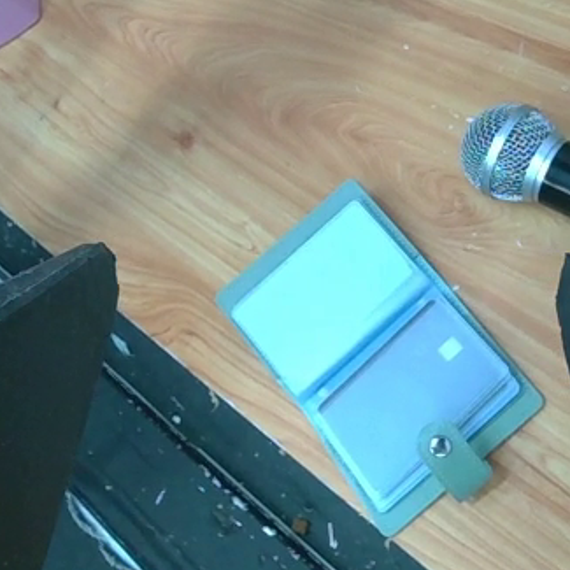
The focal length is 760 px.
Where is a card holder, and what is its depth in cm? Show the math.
Pixel: (414, 397)
Edge pixels: (277, 244), (480, 486)
Span in pixels = √((480 − 277)² + (486 − 244)²) = 316 px
True span ≈ 16.4 cm
Distance = focal length × true span ÷ span in pixels = 760 × 16.4 ÷ 316 = 39.4 cm
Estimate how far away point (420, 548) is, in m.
0.362
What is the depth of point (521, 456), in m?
0.361
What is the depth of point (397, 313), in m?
0.401
